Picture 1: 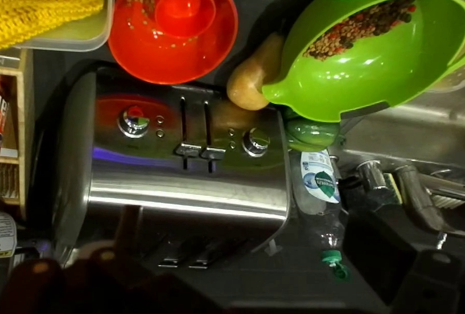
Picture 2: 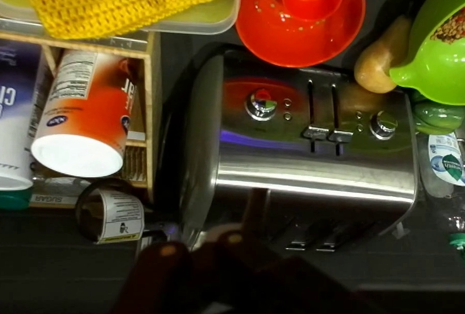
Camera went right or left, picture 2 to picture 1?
right
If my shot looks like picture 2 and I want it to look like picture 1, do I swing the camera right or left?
right
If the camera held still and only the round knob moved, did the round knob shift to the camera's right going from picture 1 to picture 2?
yes
